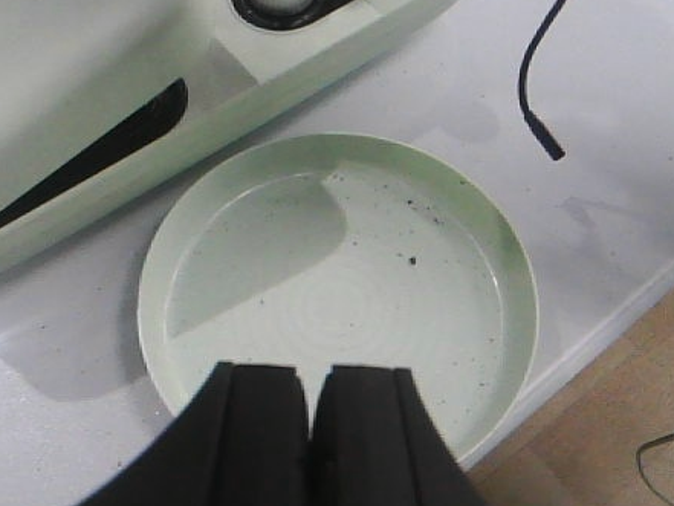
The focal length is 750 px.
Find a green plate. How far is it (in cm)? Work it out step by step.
Position in the image: (321, 251)
Edge pixels: (148, 253), (535, 318)
Size in pixels = sqrt((535 - 148)^2 + (318 - 253)^2) = 392 px
Actual size: about 18.5 cm
Distance from the camera = focal length * actual size / size in pixels = 750 * 18.5 / 392 = 35.4 cm
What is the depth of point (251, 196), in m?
0.391
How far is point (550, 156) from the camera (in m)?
0.415
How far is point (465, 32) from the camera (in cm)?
46.1
